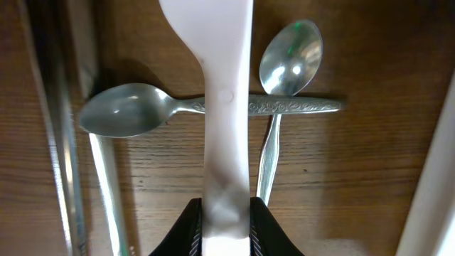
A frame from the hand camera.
tool-frame up/down offset to the polished steel spoon at (130, 109) ... up by 2.9 centimeters
the polished steel spoon at (130, 109) depth along approach from the gripper tips ... 3.9 centimeters
left or right from the jaws to the polished steel spoon at (130, 109) ... left
